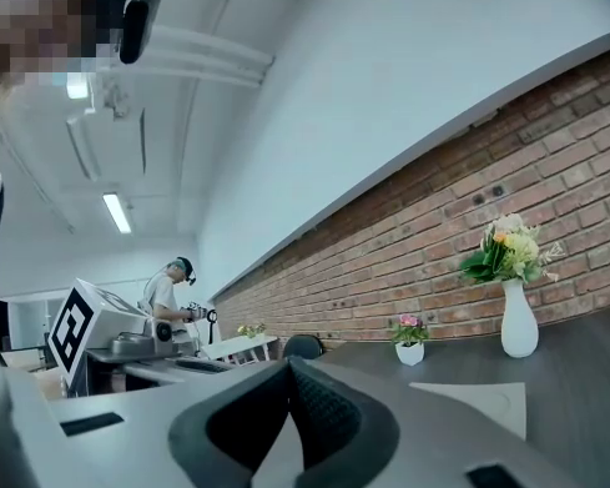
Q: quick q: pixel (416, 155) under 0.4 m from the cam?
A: no
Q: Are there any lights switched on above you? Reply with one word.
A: Yes
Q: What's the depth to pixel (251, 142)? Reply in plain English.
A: Looks like 1.45 m.
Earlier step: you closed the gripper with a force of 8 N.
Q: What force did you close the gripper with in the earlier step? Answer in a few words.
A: A force of 8 N
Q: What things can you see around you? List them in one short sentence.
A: I can see a white vase of flowers, a small potted plant, a brick wall, a person in a cap, a white box with a black-and-white marker, tables and ceiling lights.
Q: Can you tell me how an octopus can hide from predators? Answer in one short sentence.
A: An octopus can change the colour and texture of its skin to blend in with its surroundings.
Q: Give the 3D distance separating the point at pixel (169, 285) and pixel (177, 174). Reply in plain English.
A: Roughly 1.87 m.
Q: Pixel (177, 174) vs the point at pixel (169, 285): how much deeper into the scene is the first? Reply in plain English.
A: Estimated 1.11 m.
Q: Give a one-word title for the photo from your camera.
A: Workspace
